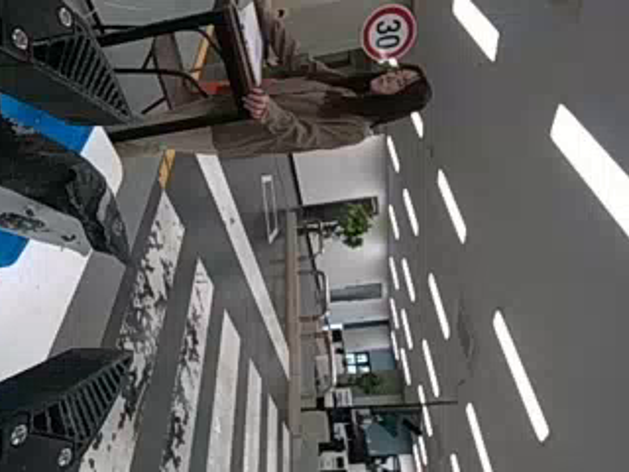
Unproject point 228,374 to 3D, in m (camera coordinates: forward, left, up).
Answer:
(3.720, 0.760, -1.223)

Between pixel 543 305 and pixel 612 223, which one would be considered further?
pixel 543 305

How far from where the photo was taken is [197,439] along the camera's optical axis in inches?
112.25

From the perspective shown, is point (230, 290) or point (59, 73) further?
point (230, 290)

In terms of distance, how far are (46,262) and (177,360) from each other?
2337 mm

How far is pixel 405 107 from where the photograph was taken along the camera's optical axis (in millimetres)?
1759

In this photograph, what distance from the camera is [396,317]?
8793mm

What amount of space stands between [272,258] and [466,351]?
9.844ft

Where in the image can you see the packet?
[61, 185]

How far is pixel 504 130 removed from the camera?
13.049 ft

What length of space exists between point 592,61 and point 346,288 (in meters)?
6.598

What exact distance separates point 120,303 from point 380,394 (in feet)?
25.607

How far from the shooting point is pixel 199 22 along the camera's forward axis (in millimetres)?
1203

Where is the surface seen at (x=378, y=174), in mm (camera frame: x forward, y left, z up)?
(8380, -1215, 1202)

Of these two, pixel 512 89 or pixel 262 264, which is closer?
pixel 512 89

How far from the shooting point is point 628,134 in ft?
7.956

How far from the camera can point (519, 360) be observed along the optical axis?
4177 millimetres

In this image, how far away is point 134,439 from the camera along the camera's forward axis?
208.5 centimetres
